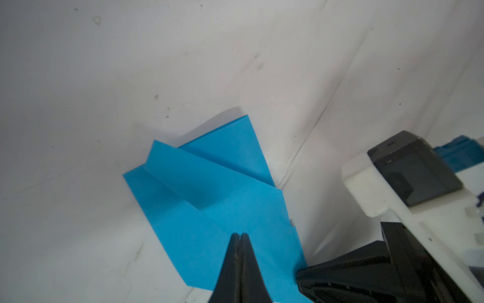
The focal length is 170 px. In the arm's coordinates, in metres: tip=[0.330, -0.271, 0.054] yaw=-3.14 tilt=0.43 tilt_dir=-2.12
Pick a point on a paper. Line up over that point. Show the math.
Paper: pixel (209, 199)
Going straight down, the gripper lands at: (225, 211)
Offset right in the picture: about -0.012 m
Offset up in the picture: about 0.010 m
Picture right, in the arm's axes = (cos(yaw), sin(yaw)) = (cos(-3.14), sin(-3.14)) = (-1.000, -0.002)
Picture up, in the arm's axes = (-sin(yaw), cos(yaw)) = (0.002, -1.000)
Move = offset right * picture right + offset up * picture up = -0.012 * (-1.000, -0.002) + 0.010 * (0.002, -1.000) = (0.012, -0.010) m
Goal = tip + move = (0.330, -0.271) + (0.012, -0.010) = (0.342, -0.281) m
Length of the move = sqrt(0.012^2 + (-0.010)^2) = 0.016 m
Lined up before the move (within 0.02 m)? 0.016 < 0.02, so yes
